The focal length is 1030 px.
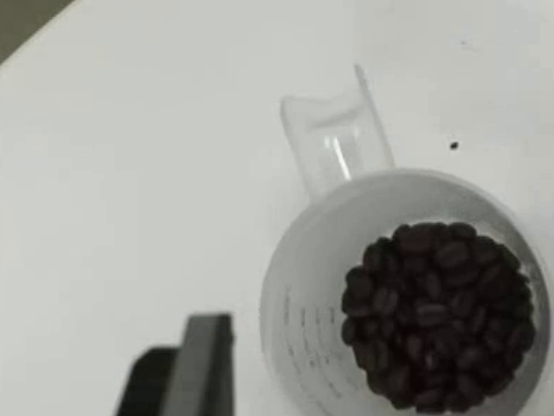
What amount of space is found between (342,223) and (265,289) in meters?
0.04

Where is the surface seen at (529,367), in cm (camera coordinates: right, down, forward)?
(8.6, 5.5, 34.8)

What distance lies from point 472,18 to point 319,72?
60 mm

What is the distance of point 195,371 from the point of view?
0.448 feet

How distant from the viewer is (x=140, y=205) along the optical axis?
0.41 m

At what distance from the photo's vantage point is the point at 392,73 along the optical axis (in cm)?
38.0

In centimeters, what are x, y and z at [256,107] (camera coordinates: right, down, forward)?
(-0.8, -3.8, 39.5)

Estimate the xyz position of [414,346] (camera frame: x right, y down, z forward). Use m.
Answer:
(0.047, 0.047, 0.347)

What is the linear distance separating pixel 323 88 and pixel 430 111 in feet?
0.14

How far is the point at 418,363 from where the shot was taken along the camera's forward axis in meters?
0.35

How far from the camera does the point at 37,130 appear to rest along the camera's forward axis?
0.42m

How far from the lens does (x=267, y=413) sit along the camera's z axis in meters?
0.38

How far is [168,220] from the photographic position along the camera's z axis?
402 mm

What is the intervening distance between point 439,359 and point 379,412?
27 mm

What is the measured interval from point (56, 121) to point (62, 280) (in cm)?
6.5

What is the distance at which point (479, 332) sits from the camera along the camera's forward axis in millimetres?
344

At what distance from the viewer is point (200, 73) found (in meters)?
0.40

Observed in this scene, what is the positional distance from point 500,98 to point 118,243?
158 millimetres
